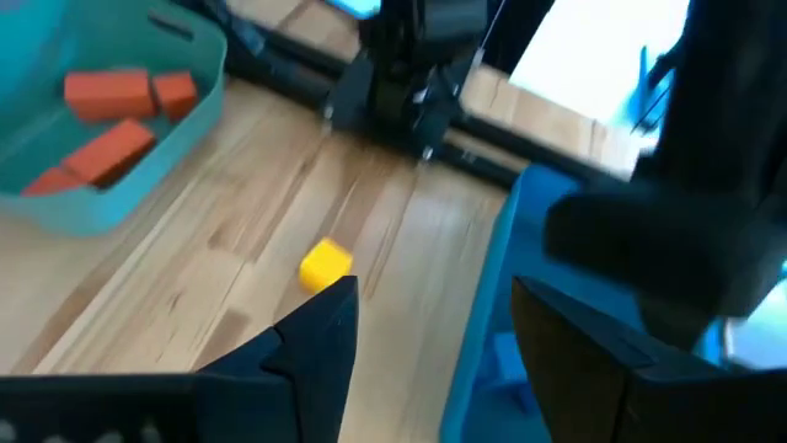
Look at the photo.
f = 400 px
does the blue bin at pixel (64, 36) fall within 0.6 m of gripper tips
Yes.

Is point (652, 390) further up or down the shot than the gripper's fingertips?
In the shot, point (652, 390) appears further down.

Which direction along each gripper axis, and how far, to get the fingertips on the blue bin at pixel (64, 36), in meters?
You'd move 0.298 m to the left, 0.085 m up and 0.275 m forward.

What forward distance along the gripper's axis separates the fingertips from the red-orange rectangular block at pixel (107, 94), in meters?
Around 0.257 m to go.

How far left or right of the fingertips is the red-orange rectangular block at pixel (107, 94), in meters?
0.261 m to the left, more or less.

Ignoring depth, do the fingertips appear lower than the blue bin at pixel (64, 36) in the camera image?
Yes.

